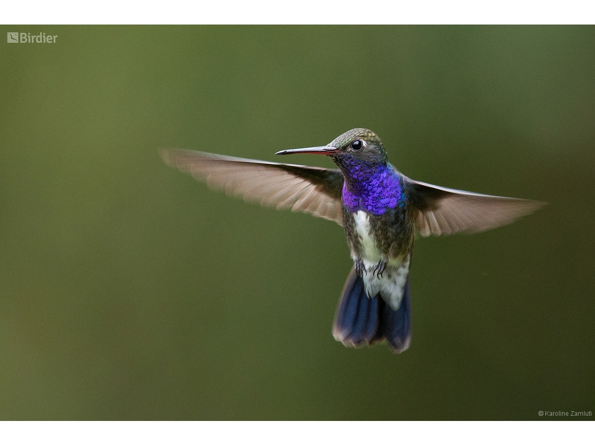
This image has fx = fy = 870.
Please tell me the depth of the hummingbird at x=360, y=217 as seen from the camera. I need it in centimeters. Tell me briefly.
Looks like 27 cm.

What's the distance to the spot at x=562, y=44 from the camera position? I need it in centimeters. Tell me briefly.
I'd say 38 cm.

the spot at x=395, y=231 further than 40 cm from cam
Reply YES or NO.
NO.

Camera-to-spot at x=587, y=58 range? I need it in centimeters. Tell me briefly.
Maybe 38 cm.

